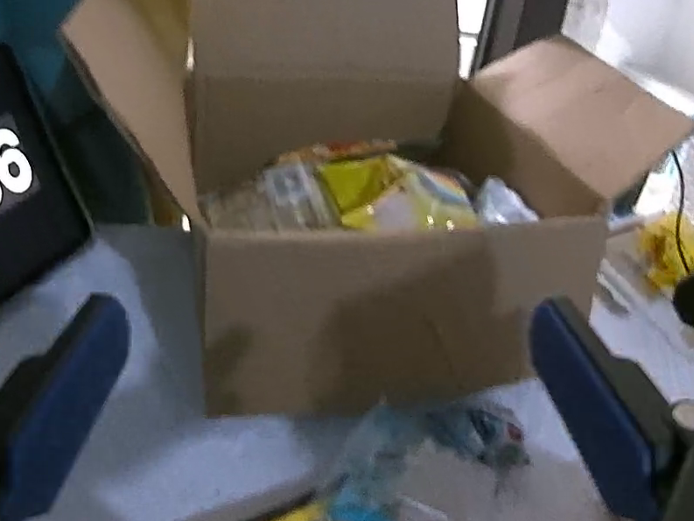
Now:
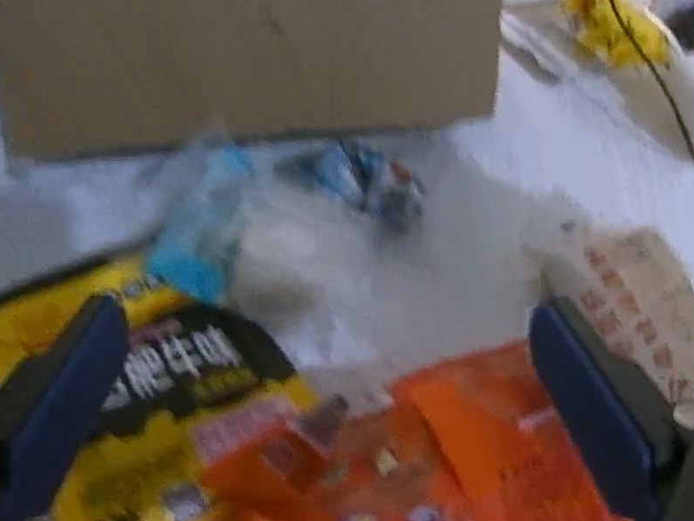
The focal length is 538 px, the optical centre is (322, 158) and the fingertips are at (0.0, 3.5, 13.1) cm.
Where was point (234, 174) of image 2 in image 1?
[395, 442]
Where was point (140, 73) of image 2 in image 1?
[324, 362]
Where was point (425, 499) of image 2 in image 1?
out of view
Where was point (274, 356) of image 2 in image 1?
out of view
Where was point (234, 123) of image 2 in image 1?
[392, 398]
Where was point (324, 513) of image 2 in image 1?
out of view
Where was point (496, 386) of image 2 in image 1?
out of view
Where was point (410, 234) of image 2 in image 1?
[515, 471]
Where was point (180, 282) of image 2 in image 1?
out of view
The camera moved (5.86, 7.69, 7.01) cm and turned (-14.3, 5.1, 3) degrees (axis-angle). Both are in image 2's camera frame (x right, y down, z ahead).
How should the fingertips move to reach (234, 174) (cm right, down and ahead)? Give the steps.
In image 1: (395, 442)
Lens distortion: too large to triangulate
Depth ≈ 22.5 cm
Right of the camera = (x − centre x) × depth ÷ focal length = (234 − 322) × 22.5 ÷ 538 = -3.7 cm
Down from the camera = (y − centre y) × depth ÷ focal length = (174 − 158) × 22.5 ÷ 538 = 0.7 cm
From the fingertips = (right, down, depth) − fingertips = (-3.7, 0.7, 22.5) − (0.0, 3.5, 13.1) = (-3.7, -2.8, 9.4) cm
Is that point where the fingertips would close? no
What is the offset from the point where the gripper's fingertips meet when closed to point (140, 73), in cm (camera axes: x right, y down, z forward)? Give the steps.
In image 1: (324, 362)
Lens distortion: too large to triangulate
Depth ≈ 22.5 cm
Right of the camera ≈ -8.0 cm
Down from the camera ≈ -3.7 cm
From the fingertips = (right, down, depth) − fingertips = (-8.0, -3.7, 22.5) − (0.0, 3.5, 13.1) = (-8.0, -7.2, 9.4) cm
Is that point where the fingertips would close? no
